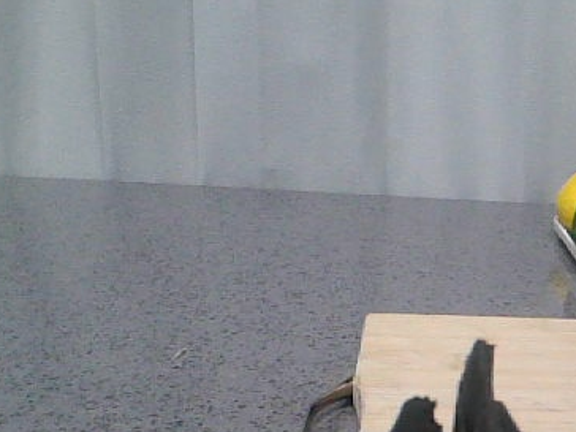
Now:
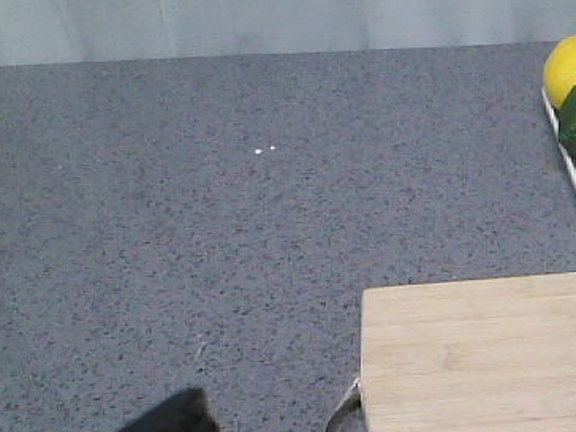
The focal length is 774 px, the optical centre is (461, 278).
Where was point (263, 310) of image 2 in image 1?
[254, 333]
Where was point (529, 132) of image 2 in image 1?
[541, 249]
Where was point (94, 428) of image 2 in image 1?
[42, 398]
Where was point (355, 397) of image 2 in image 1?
[347, 392]
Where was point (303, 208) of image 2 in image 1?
[308, 274]
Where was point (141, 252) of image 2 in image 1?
[133, 288]
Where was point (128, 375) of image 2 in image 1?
[94, 365]
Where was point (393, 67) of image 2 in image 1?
[409, 205]
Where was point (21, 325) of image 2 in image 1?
out of view
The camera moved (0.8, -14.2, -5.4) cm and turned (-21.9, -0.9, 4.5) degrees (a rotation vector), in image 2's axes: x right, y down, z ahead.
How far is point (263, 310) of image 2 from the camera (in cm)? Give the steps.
Match in image 1: (254, 333)
Lens distortion: small
Corrected for the turn = (254, 333) rotated by (21.9, 0.9, -4.5) degrees = (251, 47)
Disparity in y = 47 − 310 = -263 px
Pixels from centre = 47 − 278 = -231 px
Depth = (focal length × move down − pixels from centre × move ahead) / disparity = (774 × (-14.2) − (-231) × (-5.4)) / (-263) = (-10990.8 − 1247.4) / (-263) = -12238.2 / (-263) = 46.5 cm
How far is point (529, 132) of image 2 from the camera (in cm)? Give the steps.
Match in image 1: (541, 249)
Lens distortion: small
Corrected for the turn = (541, 249) rotated by (21.9, 0.9, -4.5) degrees = (546, -75)
Disparity in y = -75 − 132 = -207 px
Pixels from centre = -75 − 278 = -353 px
Depth = (focal length × move down − pixels from centre × move ahead) / disparity = (774 × (-14.2) − (-353) × (-5.4)) / (-207) = (-10990.8 − 1906.2) / (-207) = -12897 / (-207) = 62.3 cm
